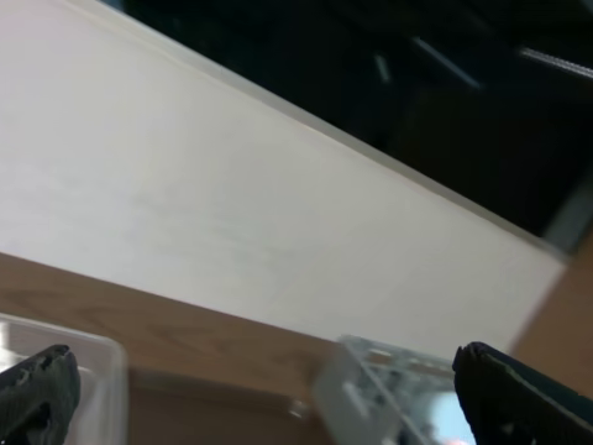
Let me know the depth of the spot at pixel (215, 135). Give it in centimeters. 60.5 cm.
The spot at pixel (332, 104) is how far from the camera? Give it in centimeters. 75.3 cm.
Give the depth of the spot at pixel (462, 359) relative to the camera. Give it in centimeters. 9.8 cm.
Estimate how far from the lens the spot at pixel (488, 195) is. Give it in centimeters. 95.4 cm.
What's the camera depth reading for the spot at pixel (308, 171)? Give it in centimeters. 68.3 cm.
